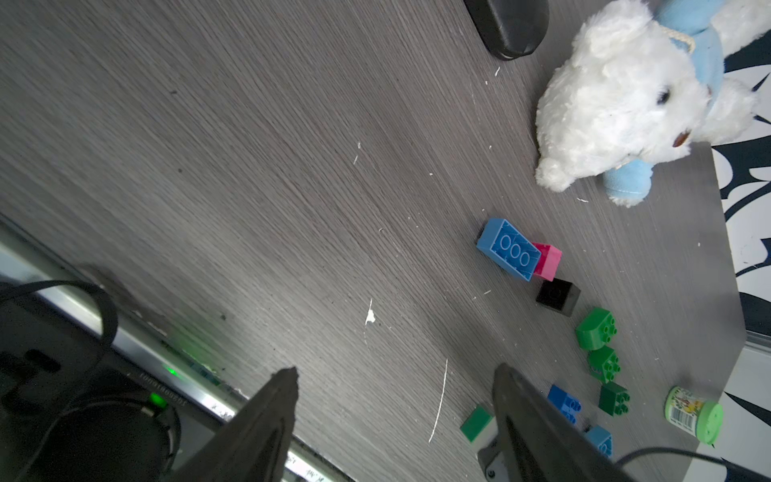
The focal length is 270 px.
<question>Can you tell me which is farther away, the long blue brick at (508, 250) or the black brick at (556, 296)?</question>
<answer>the black brick</answer>
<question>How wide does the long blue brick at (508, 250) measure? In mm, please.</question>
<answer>38 millimeters</answer>
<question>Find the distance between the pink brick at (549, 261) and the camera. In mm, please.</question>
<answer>269 millimeters</answer>
